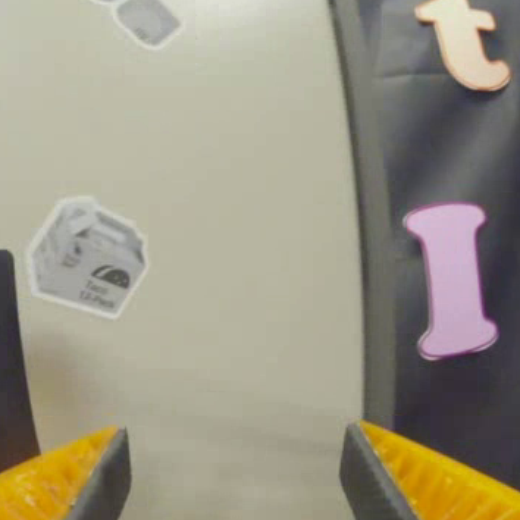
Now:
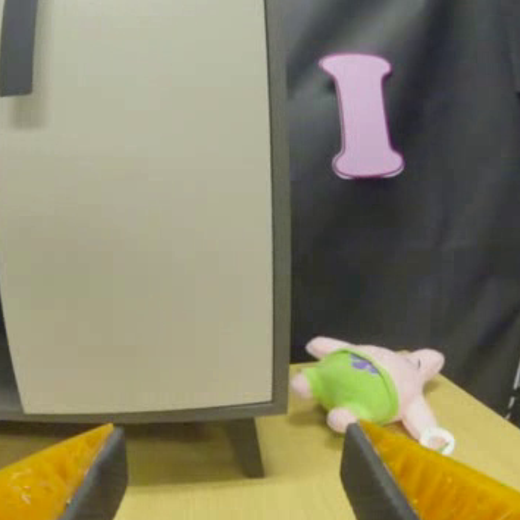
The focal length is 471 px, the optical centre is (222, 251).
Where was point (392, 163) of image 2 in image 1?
[485, 334]
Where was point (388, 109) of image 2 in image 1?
[481, 268]
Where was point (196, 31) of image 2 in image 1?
[268, 357]
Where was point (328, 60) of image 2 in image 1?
[414, 217]
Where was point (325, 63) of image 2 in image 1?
[410, 221]
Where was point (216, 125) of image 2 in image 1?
[298, 482]
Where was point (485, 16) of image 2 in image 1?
out of view
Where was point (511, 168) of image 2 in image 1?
out of view
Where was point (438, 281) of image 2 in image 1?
out of view
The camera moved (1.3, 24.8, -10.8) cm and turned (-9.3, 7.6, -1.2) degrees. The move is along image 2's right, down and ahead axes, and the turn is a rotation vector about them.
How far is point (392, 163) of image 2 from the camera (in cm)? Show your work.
Match in image 1: (485, 334)
Lens distortion: too large to triangulate
Depth ≈ 90.2 cm
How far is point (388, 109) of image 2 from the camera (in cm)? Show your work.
Match in image 1: (481, 268)
Lens distortion: too large to triangulate
Depth ≈ 90.6 cm
